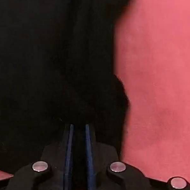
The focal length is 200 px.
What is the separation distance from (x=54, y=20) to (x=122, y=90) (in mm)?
72

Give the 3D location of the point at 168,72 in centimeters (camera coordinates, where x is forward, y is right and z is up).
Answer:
(15.0, 5.9, 1.7)

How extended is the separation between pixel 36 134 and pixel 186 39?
14.3cm

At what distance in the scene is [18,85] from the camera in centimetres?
13.9

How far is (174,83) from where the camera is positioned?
0.483 ft

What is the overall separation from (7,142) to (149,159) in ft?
0.355

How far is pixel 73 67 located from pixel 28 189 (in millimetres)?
88

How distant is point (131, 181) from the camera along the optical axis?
6.8 cm

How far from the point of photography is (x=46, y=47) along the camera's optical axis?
13.5 centimetres

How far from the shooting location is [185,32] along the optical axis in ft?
0.503

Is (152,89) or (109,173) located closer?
(109,173)

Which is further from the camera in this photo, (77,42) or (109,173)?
(77,42)

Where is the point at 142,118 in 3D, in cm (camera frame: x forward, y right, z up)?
(14.5, 3.5, -1.8)

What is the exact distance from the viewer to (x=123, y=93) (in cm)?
13.3

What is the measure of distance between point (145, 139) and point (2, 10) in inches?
6.43

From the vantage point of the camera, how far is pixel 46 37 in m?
0.136

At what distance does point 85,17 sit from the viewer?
0.448ft

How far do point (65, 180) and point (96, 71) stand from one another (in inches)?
3.03

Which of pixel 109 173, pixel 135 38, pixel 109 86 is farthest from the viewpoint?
pixel 135 38

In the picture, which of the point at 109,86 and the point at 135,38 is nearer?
the point at 109,86

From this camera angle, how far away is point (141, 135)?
14.1 centimetres

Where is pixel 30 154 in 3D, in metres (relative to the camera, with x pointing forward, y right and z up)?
(0.137, -0.047, -0.045)

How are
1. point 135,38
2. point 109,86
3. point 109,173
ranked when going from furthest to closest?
point 135,38 → point 109,86 → point 109,173
